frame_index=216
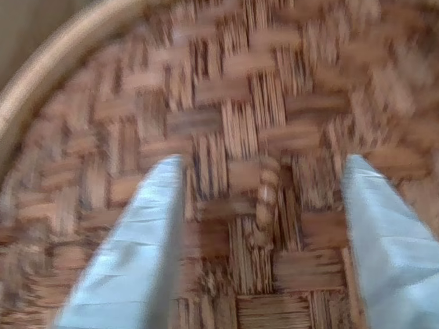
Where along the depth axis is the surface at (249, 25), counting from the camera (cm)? around 17.3 cm
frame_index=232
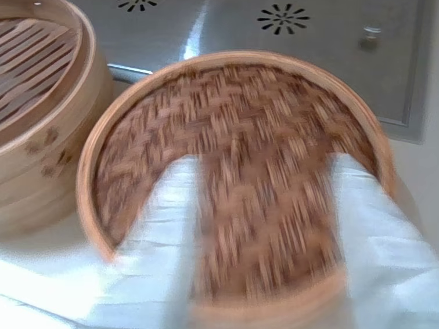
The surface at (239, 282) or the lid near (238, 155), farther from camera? the lid near (238, 155)
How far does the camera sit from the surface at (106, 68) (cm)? around 46.2 cm
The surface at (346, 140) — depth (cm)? around 34.5 cm
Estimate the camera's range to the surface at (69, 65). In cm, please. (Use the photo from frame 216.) around 19.0 cm
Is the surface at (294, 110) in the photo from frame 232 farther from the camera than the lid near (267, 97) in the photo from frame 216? yes
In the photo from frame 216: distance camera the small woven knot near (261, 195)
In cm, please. around 13.5 cm
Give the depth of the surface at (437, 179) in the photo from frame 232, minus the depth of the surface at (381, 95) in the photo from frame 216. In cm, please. 28.6 cm
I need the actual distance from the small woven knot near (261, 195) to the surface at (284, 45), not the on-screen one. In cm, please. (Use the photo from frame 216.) around 7.1 cm
